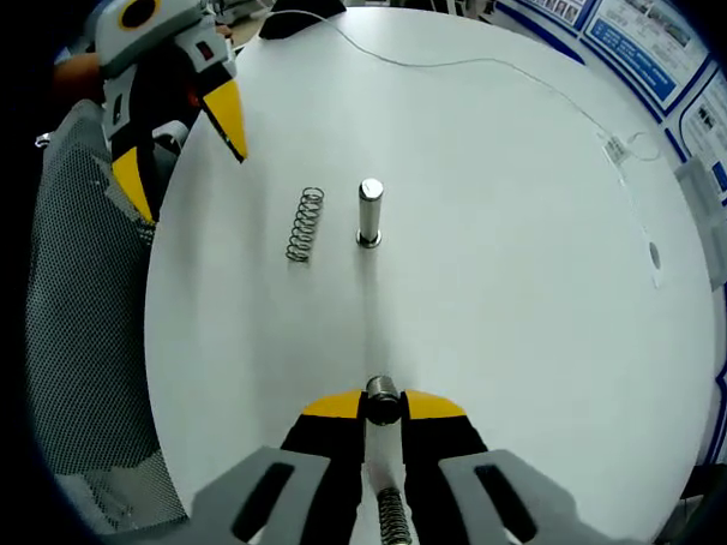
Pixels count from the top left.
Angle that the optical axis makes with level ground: 73 deg
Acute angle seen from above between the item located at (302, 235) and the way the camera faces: 10 deg
